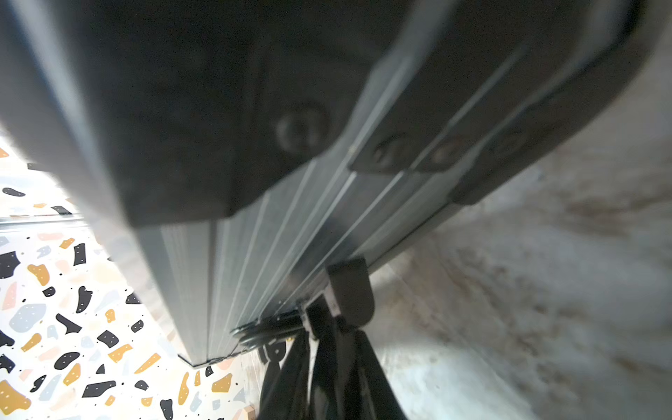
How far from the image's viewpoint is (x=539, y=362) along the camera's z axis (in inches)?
2.64

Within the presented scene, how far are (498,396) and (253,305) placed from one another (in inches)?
3.46

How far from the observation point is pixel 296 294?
0.092 m

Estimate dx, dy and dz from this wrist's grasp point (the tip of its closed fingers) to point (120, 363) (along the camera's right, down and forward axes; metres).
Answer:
(-0.535, 0.317, 0.502)

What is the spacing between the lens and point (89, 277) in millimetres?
623

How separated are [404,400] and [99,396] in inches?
32.04

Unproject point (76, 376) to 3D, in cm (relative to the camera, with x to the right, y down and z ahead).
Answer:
(-60.5, 37.3, 55.9)

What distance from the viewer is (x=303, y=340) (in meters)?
0.086

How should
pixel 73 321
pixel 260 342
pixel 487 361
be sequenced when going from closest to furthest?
pixel 487 361 < pixel 260 342 < pixel 73 321

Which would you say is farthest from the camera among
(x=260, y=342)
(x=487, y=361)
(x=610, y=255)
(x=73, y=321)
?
(x=73, y=321)

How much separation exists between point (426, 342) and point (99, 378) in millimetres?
837

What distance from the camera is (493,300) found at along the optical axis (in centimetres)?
7.7

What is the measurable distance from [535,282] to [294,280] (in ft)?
0.234

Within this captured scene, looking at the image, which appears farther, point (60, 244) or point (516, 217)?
point (60, 244)

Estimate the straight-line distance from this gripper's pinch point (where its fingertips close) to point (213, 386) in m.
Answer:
0.772

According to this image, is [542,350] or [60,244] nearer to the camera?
[542,350]

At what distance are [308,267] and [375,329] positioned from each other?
83mm

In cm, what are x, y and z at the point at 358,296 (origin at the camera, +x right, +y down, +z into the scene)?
(0.9, 2.7, 7.7)

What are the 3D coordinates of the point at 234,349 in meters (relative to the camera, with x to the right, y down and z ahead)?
(-0.071, 0.097, 0.174)

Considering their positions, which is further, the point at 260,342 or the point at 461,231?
the point at 260,342

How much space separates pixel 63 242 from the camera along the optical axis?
24.43 inches

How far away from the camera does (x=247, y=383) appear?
0.550 m

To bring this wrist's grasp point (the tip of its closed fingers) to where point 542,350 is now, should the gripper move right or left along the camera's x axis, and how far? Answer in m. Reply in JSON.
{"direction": "right", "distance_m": 0.059}

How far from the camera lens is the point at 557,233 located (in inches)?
2.45

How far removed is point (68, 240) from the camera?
2.056 feet

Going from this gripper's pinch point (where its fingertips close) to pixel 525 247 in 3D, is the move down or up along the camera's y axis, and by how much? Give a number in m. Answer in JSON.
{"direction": "up", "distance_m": 0.040}
